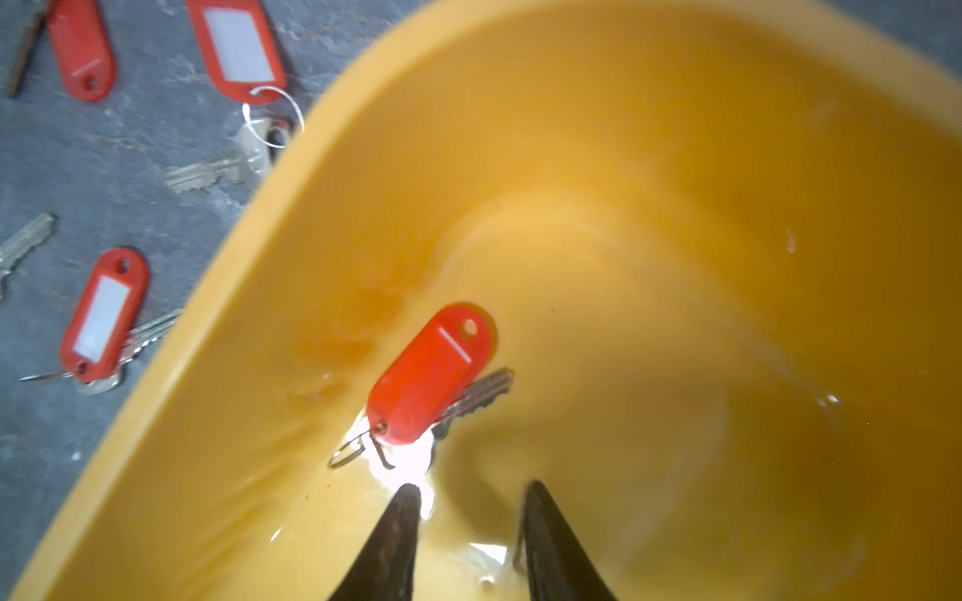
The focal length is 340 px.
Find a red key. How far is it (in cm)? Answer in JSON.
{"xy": [242, 59], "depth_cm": 11.2}
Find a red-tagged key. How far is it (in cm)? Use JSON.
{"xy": [446, 355], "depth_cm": 10.6}
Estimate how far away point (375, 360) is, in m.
0.11
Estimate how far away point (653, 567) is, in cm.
10.0
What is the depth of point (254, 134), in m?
0.12
